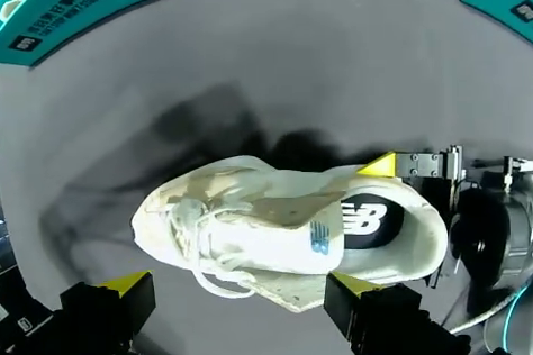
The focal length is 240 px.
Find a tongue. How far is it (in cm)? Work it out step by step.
Pixel: (309, 247)
Edge pixels: (210, 253), (343, 235)
Apparent size = sqrt((343 - 210)^2 + (253 - 235)^2) = 134 px
Physical size ≈ 10.1 cm
Distance from the camera = focal length * physical size / apparent size = 240 * 10.1 / 134 = 18.1 cm
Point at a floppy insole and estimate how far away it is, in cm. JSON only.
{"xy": [372, 218], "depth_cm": 19.0}
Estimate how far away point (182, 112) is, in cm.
24.8
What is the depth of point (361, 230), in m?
0.195
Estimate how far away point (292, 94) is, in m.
0.223
